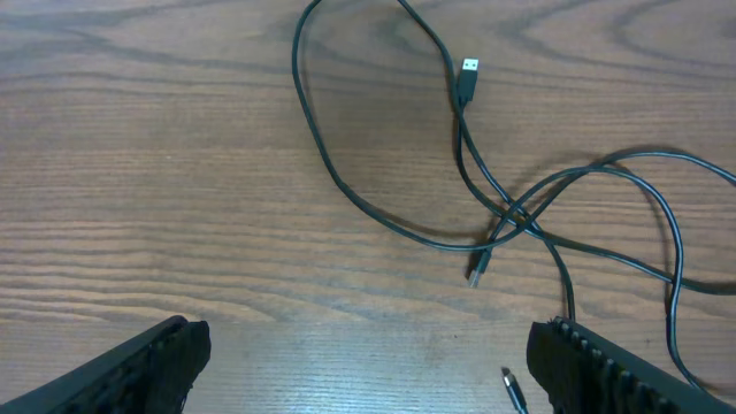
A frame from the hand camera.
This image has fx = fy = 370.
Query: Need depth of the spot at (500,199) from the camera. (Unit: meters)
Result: 0.31 m
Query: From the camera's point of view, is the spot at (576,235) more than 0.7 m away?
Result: No
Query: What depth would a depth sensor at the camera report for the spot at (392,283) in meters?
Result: 0.30 m
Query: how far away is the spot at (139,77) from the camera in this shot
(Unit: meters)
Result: 0.34 m
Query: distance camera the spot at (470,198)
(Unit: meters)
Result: 0.31 m
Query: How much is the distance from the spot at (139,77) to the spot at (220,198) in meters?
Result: 0.14 m
